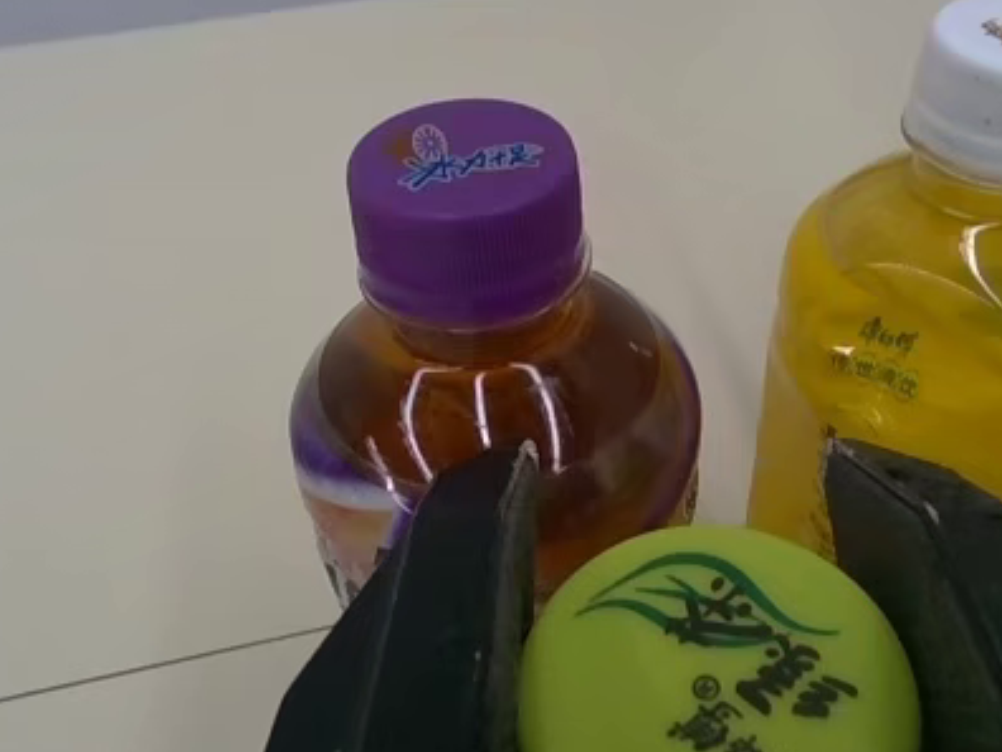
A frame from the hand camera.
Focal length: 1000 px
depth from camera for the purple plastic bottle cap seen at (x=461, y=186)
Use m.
0.118 m
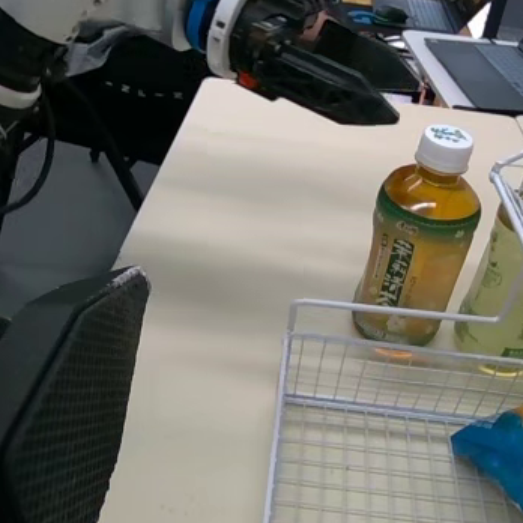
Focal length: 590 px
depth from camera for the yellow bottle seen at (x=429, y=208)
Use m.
0.332 m
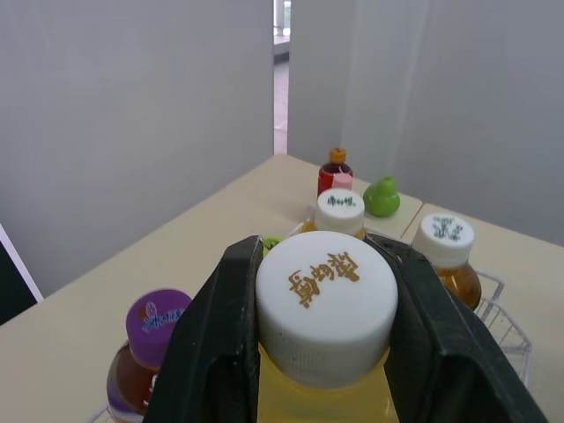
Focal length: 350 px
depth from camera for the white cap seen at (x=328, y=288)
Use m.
0.073 m
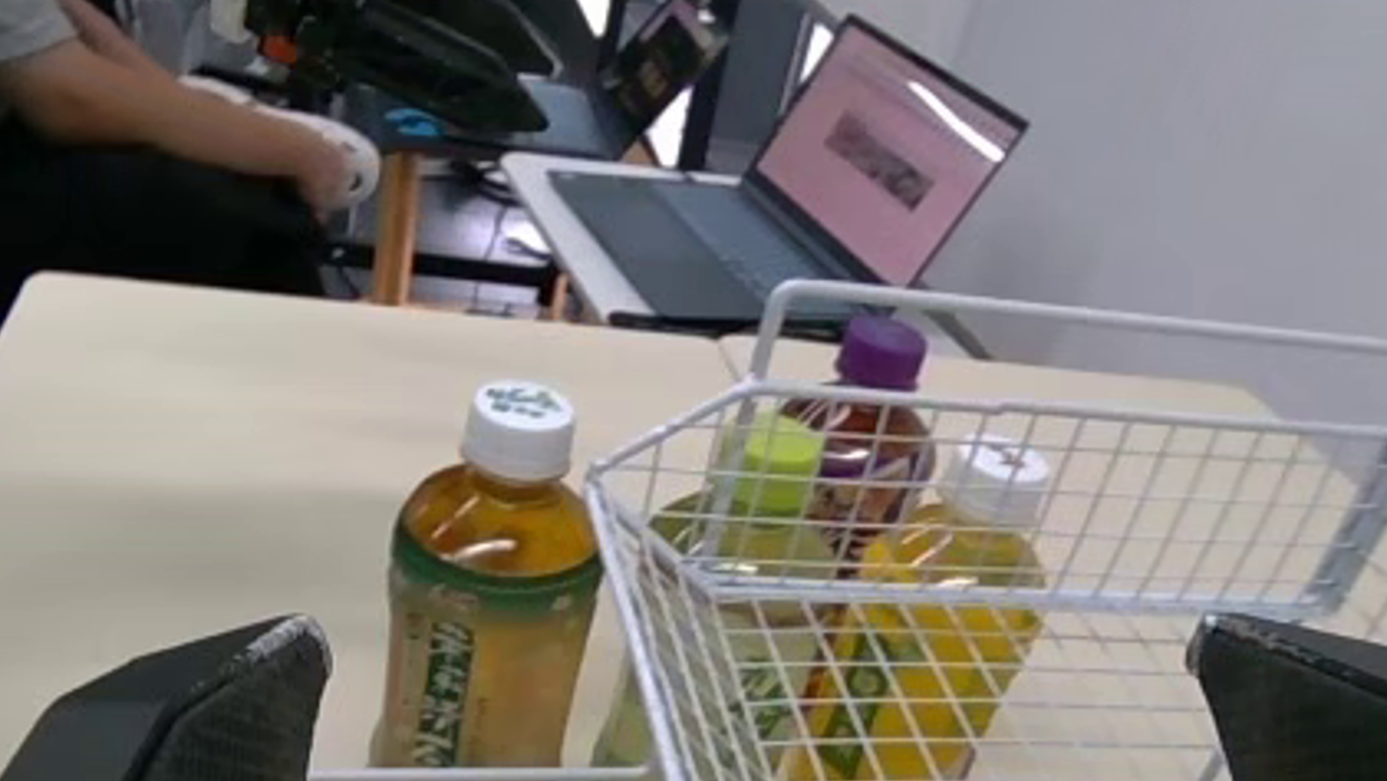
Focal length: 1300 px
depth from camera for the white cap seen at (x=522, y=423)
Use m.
0.340 m
